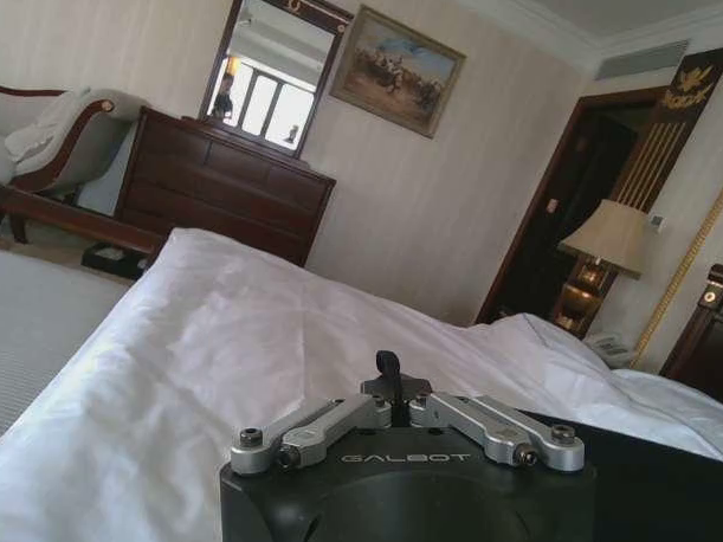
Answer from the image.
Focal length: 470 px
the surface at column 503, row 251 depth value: 376.7 cm
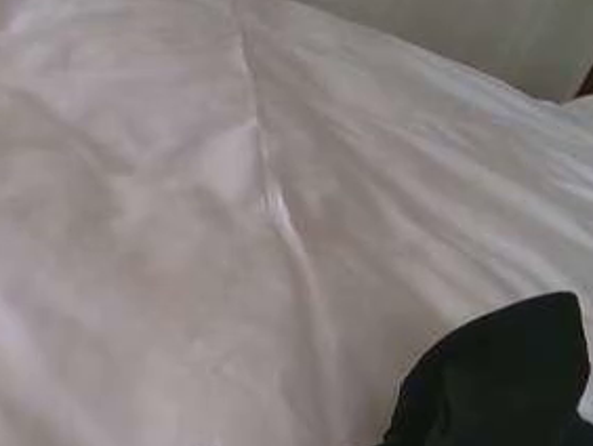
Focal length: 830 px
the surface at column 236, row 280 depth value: 39.8 cm
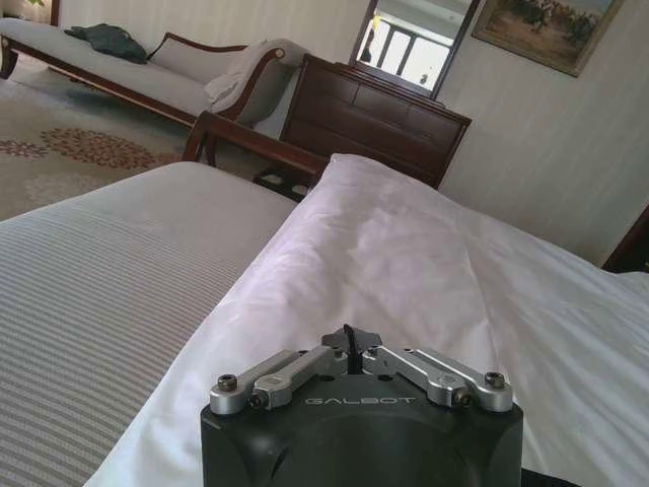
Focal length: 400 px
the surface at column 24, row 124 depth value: 221.1 cm
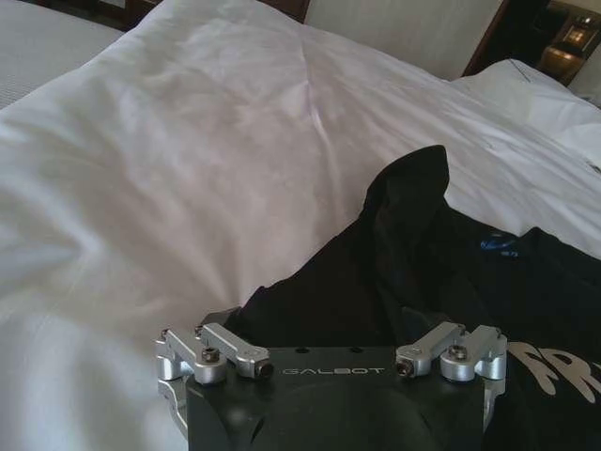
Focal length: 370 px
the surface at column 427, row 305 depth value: 24.3 cm
